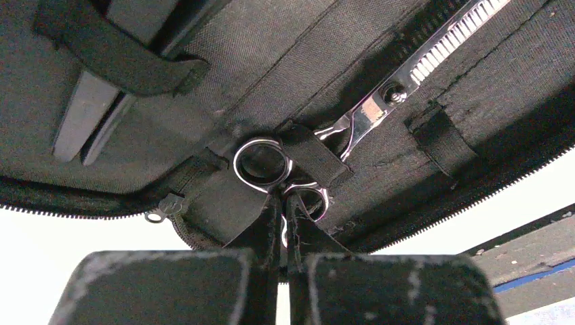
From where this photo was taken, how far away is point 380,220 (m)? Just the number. 0.175
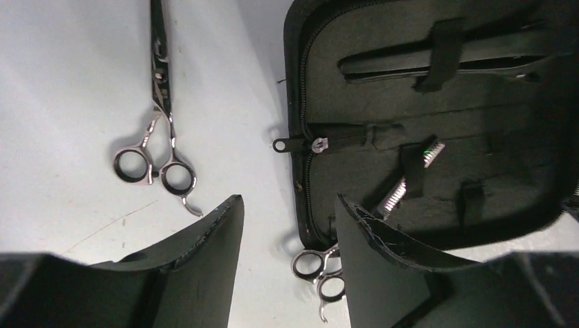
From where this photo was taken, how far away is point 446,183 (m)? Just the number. 0.222
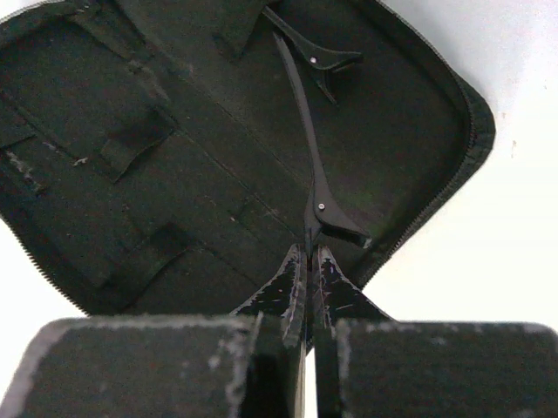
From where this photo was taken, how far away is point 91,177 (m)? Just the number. 0.196
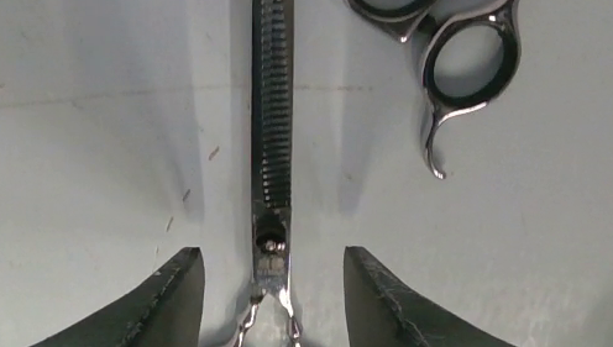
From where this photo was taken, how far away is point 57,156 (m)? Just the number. 0.144
